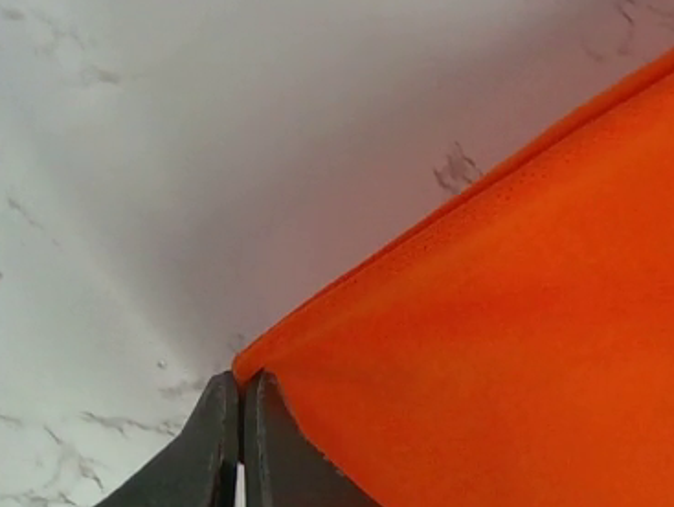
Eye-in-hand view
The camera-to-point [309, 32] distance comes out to 21.5cm.
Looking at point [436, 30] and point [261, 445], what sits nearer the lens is point [261, 445].
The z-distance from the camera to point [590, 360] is 22.7cm.
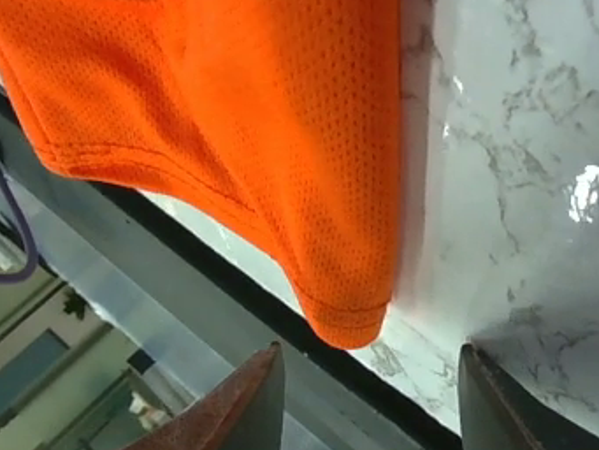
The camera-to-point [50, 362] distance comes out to 499.8cm.
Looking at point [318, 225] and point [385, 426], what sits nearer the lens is point [318, 225].
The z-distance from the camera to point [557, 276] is 10.0cm.
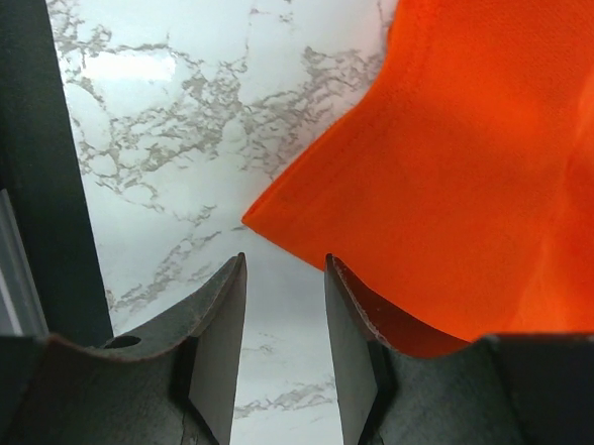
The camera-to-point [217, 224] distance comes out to 16.1cm.
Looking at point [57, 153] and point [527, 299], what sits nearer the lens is point [57, 153].
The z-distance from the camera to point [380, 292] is 17.9cm.
